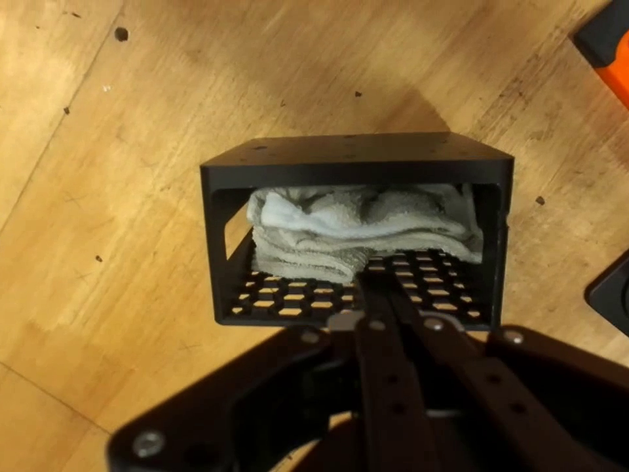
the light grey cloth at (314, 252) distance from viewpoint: 24.7 centimeters
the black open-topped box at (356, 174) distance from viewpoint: 20.4 centimeters
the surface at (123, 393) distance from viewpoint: 40.6 centimeters
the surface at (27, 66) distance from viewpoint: 33.4 centimeters
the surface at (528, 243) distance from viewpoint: 34.3 centimeters
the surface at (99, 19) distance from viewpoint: 32.2 centimeters
